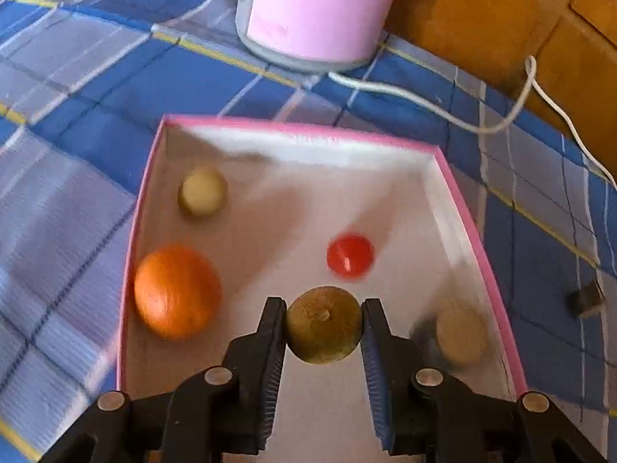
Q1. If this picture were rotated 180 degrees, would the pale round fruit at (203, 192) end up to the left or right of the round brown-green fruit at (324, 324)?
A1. right

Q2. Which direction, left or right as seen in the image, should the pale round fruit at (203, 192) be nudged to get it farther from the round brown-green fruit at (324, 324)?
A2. left

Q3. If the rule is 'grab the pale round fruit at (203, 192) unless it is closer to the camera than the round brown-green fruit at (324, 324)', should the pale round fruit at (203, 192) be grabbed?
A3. yes

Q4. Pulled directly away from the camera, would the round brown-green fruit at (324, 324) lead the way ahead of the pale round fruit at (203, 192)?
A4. no

